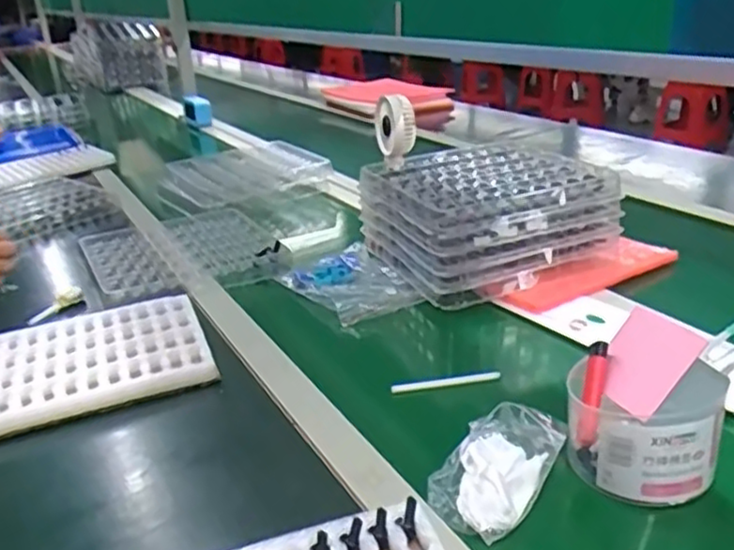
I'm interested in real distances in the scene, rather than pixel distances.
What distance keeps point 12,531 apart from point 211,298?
371 mm

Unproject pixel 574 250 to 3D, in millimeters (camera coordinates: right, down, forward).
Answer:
(250, -30, 835)

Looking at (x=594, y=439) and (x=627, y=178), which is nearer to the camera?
(x=594, y=439)

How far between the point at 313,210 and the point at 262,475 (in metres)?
0.72

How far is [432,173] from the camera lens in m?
0.91

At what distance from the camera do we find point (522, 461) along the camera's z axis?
528 millimetres

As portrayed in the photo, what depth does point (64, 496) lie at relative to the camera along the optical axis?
1.815ft

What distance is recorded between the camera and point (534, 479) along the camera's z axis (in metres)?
0.52

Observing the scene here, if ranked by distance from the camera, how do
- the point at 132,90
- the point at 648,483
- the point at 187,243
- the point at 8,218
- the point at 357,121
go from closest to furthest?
the point at 648,483, the point at 187,243, the point at 8,218, the point at 357,121, the point at 132,90

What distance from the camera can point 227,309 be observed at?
2.604 feet

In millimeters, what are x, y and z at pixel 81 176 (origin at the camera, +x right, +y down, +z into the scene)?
(-586, -201, 1422)

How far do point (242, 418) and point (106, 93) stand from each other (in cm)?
209.7

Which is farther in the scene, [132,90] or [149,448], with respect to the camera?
[132,90]

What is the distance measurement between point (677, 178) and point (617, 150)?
225mm

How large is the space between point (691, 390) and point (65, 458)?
515 mm

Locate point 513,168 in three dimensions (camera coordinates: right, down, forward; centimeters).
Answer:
(19.0, -13.8, 89.7)

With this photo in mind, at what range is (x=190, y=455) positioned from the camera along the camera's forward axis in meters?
0.60

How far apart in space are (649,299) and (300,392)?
488 mm

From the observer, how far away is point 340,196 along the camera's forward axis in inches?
49.30

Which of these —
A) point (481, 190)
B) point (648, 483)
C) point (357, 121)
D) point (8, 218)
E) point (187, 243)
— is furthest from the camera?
point (357, 121)

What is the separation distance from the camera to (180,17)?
1767 mm

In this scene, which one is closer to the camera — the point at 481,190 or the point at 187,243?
the point at 481,190

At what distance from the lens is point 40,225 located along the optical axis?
1141 millimetres
